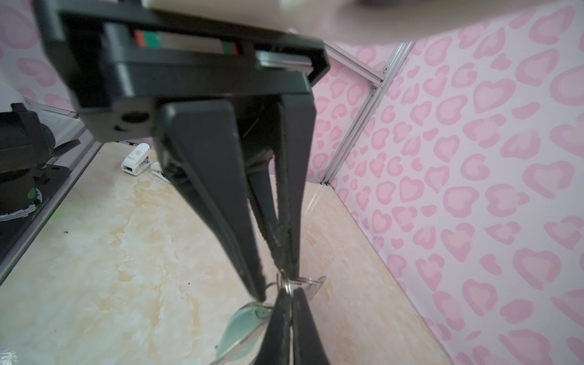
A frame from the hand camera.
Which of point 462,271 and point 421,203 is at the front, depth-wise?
point 462,271
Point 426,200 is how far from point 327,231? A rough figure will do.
27 cm
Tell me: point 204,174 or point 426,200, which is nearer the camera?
point 204,174
